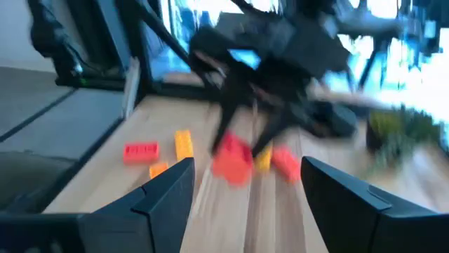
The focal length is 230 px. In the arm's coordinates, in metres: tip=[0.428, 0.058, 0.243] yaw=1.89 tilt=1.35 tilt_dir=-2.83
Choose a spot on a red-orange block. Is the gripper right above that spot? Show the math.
Red-orange block: at (231, 158)
Going straight down, the gripper lands: below the image
Offset right in the image ~ -0.004 m
Offset up in the image ~ 0.088 m
Image right, in the arm's axes = (cos(yaw), sin(yaw)) = (cos(1.89), sin(1.89)) = (-0.314, 0.949)
Image up, in the arm's axes = (-sin(yaw), cos(yaw)) = (-0.949, -0.314)
Move = offset right * image right + offset up * image up = -0.004 * (-0.314, 0.949) + 0.088 * (-0.949, -0.314) = (-0.082, -0.031) m
New position = tip + move = (0.428, 0.058) + (-0.082, -0.031) = (0.346, 0.027) m
Distance to move = sqrt((-0.082)**2 + (-0.031)**2) = 0.088 m
Lined up (within 0.02 m)? 0.088 >= 0.02, so no
